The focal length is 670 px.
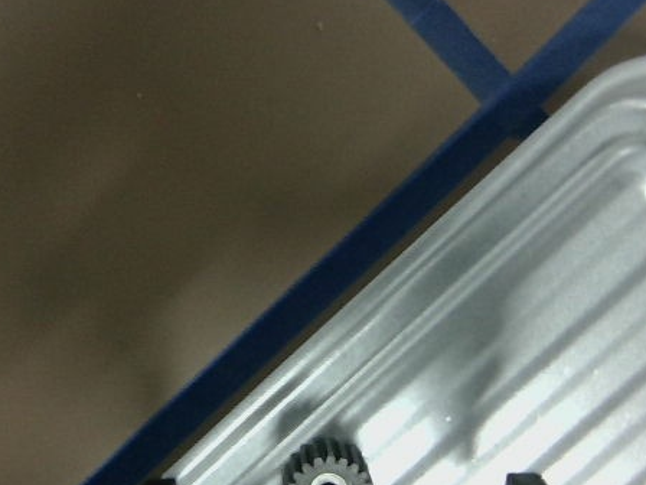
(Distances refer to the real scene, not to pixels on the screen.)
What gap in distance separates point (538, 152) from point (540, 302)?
3.7 cm

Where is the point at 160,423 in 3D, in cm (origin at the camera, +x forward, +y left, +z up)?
(16.8, 4.2, -4.6)

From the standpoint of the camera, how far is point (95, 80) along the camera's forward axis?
16.3cm

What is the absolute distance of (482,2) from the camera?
0.166 metres

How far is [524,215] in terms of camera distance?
0.167 m

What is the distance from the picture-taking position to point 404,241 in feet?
0.551

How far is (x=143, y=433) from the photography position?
16.8 centimetres

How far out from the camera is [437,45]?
0.166 m

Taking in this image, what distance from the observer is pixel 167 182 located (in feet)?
0.542

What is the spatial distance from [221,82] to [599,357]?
11.7 centimetres

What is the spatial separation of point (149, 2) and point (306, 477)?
120mm

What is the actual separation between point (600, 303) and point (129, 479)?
12.8 cm

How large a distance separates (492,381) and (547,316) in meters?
0.021

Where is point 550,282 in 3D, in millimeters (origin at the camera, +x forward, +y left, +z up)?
(168, -57, -10)

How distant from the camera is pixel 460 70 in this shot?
6.55 inches

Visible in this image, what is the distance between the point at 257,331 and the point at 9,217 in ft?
0.225

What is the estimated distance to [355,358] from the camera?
16.7 cm

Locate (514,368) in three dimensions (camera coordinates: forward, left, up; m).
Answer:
(0.170, -0.048, -0.032)
